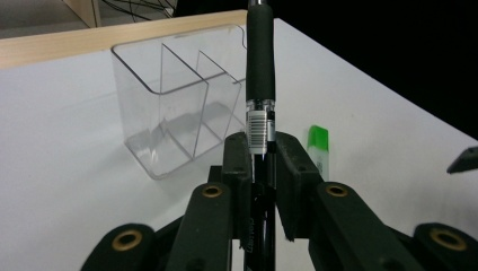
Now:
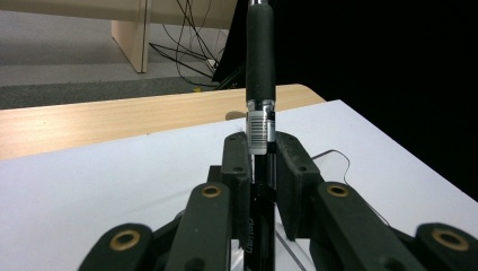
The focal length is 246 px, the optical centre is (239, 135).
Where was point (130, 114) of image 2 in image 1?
[87, 41]
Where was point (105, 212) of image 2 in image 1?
[81, 99]
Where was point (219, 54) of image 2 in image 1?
[175, 2]
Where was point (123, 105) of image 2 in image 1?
[79, 34]
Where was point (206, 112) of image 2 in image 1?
[157, 36]
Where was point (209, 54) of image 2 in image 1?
[166, 3]
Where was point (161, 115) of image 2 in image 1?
[116, 40]
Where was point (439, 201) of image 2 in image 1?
[351, 85]
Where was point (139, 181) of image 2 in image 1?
[103, 80]
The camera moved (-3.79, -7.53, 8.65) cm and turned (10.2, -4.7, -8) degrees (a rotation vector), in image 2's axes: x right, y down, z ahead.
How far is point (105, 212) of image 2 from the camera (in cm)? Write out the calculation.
In image 1: (81, 99)
Lens distortion: small
Corrected for the turn = (81, 99) rotated by (-10.2, 4.7, 8) degrees = (114, 125)
Shift in y = 125 - 212 = -87 px
Pixels from centre = 125 - 135 = -10 px
Depth = (focal length * move down - pixels from centre * move ahead) / shift = (246 * (-7.53) - (-10) * 8.65) / (-87) = (-1852.38 - (-86.5)) / (-87) = -1765.88 / (-87) = 20.3 cm
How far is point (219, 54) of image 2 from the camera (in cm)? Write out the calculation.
In image 1: (175, 2)
Lens distortion: small
Corrected for the turn = (175, 2) rotated by (-10.2, 4.7, 8) degrees = (215, 50)
Shift in x = 215 - 219 = -4 px, too small to triangulate
Depth ≈ 210.3 cm
